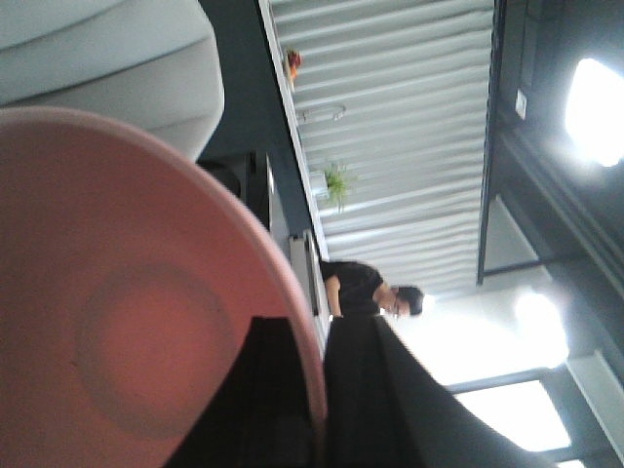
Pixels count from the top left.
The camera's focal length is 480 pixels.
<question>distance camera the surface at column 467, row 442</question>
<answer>Around 0.069m.</answer>
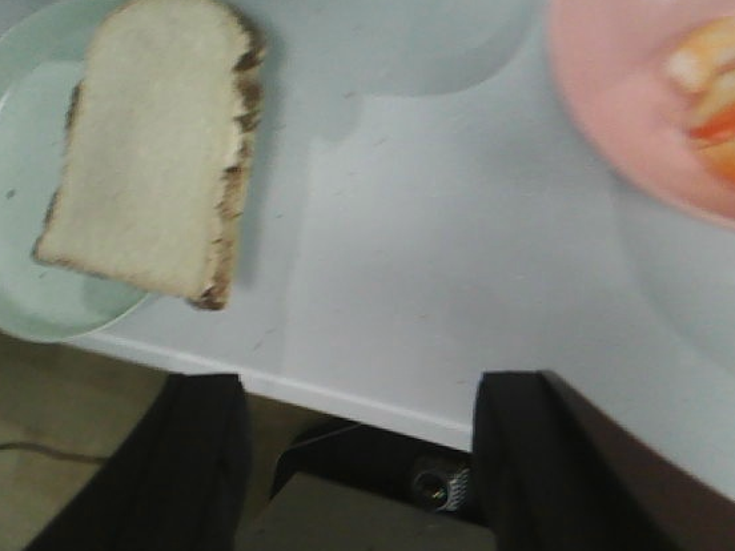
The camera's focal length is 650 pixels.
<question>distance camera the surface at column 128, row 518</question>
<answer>Around 0.078m.</answer>
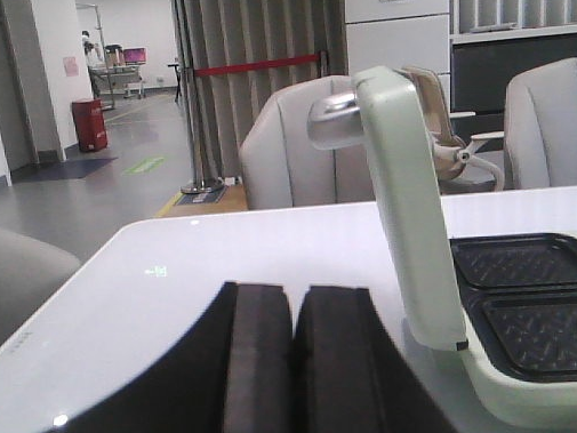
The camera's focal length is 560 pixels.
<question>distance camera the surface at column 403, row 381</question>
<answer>Around 0.087m.</answer>
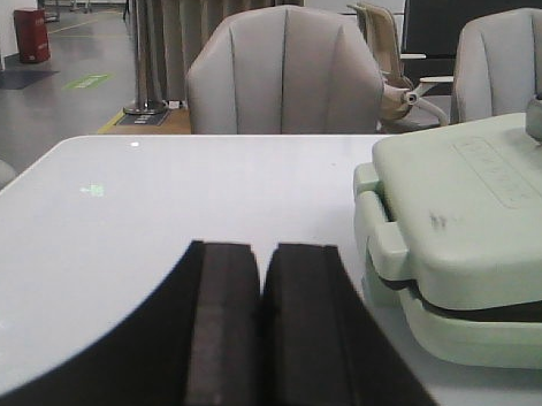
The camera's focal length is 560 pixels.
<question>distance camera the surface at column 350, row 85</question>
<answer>Around 1.381m.</answer>
